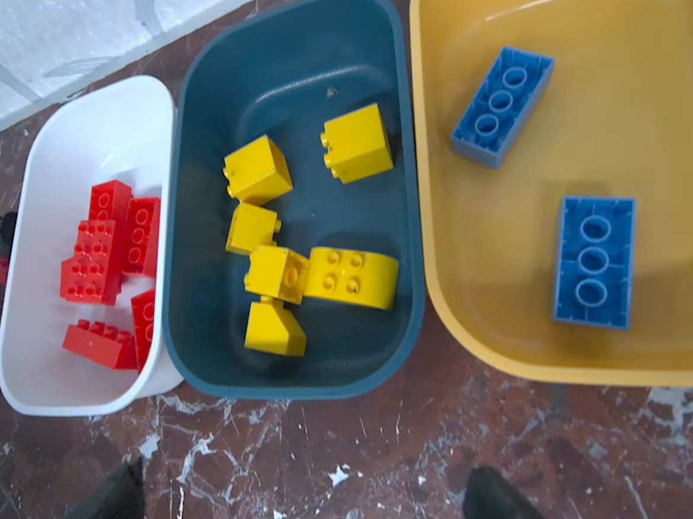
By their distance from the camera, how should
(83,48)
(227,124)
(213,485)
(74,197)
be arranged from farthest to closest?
(83,48)
(74,197)
(227,124)
(213,485)

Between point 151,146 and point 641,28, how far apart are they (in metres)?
0.38

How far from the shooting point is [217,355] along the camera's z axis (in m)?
0.27

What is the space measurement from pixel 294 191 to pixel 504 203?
0.486 ft

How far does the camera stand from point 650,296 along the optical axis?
0.23 m

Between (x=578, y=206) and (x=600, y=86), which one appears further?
(x=600, y=86)

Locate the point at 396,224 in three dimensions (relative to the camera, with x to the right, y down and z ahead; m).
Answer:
(0.032, -0.023, 0.282)

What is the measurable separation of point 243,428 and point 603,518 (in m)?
0.21

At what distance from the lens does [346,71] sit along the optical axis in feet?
1.04

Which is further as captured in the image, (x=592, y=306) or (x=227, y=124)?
(x=227, y=124)

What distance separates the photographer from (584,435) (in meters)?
0.23

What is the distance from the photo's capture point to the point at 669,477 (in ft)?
0.72

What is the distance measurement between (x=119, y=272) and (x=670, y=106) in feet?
1.28

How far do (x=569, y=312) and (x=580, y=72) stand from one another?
0.483 ft

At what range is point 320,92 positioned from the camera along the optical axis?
0.32 meters

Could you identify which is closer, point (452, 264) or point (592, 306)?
point (592, 306)

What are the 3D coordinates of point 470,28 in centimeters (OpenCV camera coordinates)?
(8.5, -15.3, 29.3)

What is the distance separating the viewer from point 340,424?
10.49 inches

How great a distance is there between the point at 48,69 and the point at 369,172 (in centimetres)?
44.2

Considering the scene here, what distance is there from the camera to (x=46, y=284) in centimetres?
31.9

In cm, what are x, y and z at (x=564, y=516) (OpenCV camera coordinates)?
(11.2, 12.6, 22.6)

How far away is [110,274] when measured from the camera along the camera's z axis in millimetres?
303

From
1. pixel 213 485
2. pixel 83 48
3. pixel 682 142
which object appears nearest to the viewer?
pixel 682 142
